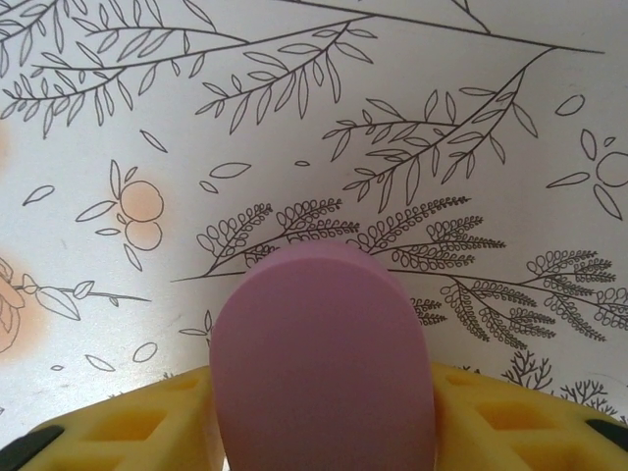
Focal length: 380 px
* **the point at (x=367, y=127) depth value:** 84 mm
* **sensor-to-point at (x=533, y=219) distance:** 87 mm
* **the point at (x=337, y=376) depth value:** 69 mm
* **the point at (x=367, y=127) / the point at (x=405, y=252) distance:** 30 mm
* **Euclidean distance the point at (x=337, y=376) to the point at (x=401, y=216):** 38 mm
